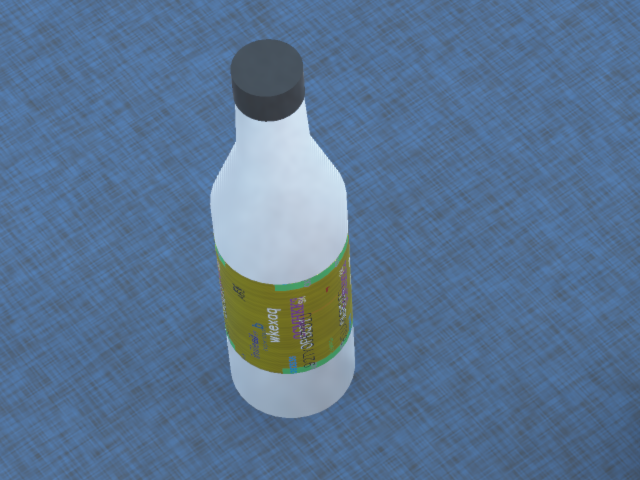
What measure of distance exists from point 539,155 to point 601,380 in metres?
0.136

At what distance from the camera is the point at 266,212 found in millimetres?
1151

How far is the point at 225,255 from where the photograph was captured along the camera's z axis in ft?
3.890

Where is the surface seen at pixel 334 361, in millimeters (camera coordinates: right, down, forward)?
(7, 57, 1252)

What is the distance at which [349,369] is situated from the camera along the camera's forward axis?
4.188ft

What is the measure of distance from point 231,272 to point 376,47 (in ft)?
0.818

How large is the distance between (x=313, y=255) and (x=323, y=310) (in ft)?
0.153

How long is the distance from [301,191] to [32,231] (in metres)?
0.239

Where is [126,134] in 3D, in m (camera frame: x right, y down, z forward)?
(-0.099, -0.054, 1.377)

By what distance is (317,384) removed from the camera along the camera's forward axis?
1258mm

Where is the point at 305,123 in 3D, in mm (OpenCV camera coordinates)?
(-6, -49, 1129)

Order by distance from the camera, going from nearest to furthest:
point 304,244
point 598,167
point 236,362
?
1. point 304,244
2. point 236,362
3. point 598,167

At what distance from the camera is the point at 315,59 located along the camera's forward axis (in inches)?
55.10

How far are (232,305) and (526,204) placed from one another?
195 mm

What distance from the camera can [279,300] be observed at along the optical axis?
1.193 metres

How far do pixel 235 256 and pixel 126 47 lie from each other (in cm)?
26.4

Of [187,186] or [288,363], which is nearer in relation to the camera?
[288,363]

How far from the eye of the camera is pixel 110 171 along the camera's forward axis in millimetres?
1364

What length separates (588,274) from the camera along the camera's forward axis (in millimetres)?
1317

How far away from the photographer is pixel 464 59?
1.396 meters

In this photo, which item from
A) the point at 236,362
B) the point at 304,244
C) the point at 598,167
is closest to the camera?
the point at 304,244
